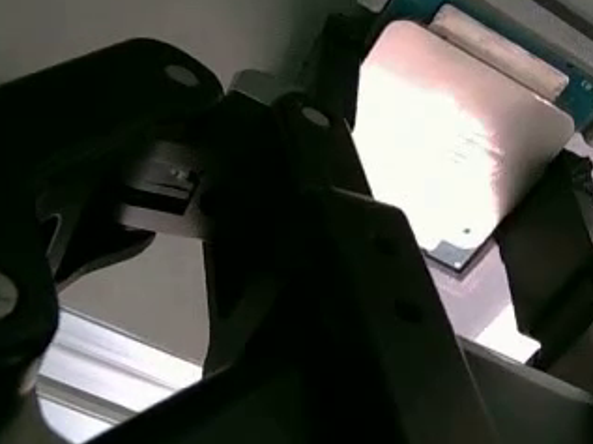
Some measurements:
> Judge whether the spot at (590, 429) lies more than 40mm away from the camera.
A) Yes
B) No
A
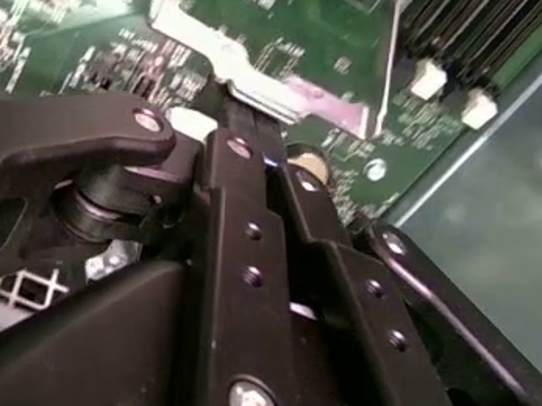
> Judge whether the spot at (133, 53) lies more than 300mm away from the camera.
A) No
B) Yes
A
